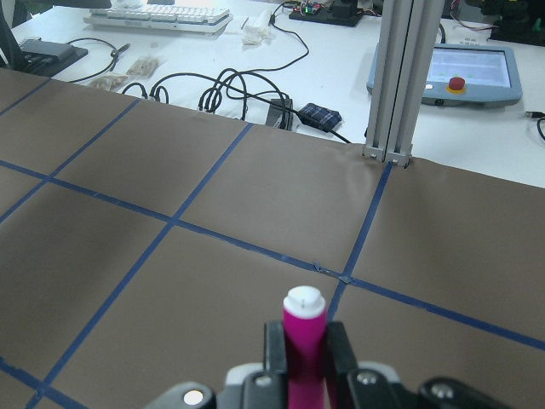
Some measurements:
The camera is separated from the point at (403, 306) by 0.440 m.
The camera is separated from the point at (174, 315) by 0.451 m.
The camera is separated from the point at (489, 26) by 0.988 m.
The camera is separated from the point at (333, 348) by 0.136 m.
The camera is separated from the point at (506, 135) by 0.721 m.
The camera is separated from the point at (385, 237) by 0.505 m.
